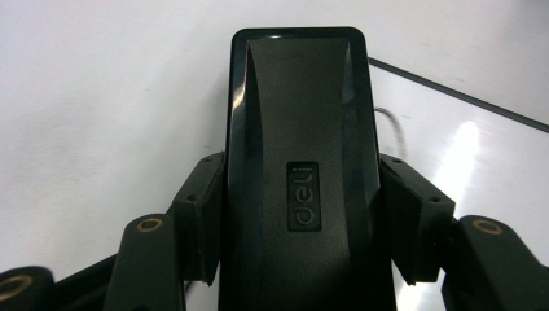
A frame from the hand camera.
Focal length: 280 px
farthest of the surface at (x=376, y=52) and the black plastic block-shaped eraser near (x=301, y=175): the surface at (x=376, y=52)
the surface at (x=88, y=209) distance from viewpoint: 12.7 centimeters
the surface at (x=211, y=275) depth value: 7.2 centimeters
